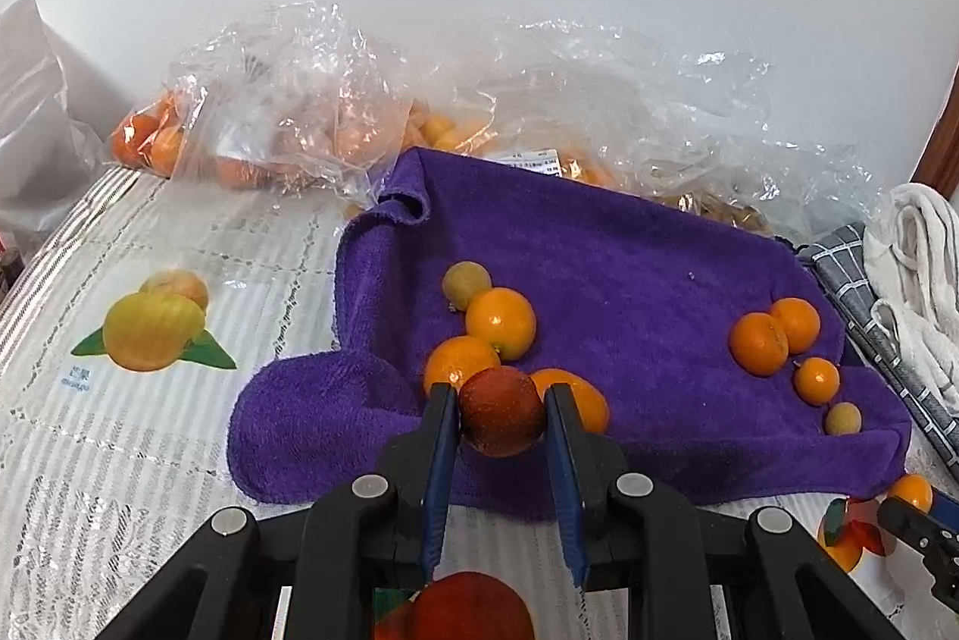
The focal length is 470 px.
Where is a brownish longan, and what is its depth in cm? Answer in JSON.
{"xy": [465, 283], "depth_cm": 22.9}
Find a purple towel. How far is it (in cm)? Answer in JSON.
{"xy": [621, 274], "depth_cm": 30.6}
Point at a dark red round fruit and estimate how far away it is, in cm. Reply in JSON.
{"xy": [502, 410], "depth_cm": 11.2}
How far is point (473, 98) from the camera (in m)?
0.317
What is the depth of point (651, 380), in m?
0.236
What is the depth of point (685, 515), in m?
0.066
